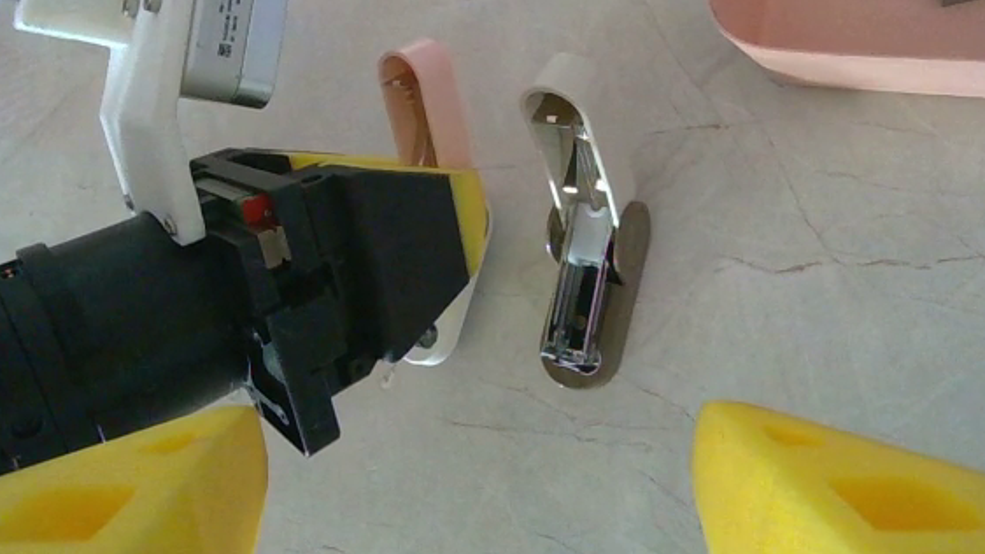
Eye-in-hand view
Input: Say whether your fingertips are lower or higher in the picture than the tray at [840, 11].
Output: lower
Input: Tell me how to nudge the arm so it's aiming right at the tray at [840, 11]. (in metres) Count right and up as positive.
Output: [+0.12, +0.02]
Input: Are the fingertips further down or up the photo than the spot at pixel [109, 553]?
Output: up
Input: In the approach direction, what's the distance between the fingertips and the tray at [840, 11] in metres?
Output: 0.15
